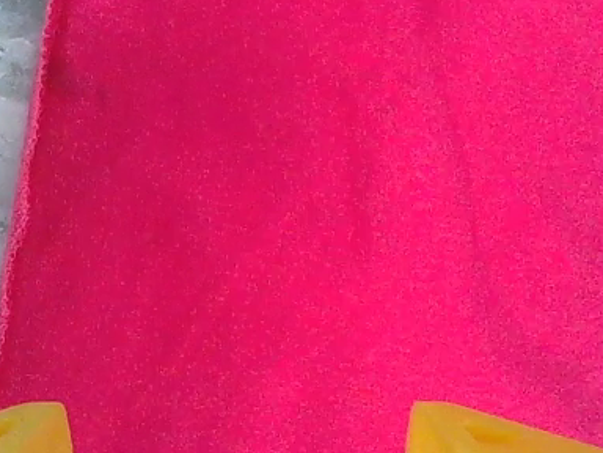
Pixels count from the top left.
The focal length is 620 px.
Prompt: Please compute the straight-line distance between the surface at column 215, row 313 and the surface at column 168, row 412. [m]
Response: 0.03 m

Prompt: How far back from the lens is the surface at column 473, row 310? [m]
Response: 0.23 m

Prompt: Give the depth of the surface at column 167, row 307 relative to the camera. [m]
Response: 0.17 m

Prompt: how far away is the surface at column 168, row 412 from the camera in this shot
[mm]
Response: 173 mm

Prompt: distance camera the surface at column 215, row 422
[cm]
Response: 18 cm

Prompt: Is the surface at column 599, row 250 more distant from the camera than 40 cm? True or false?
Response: False

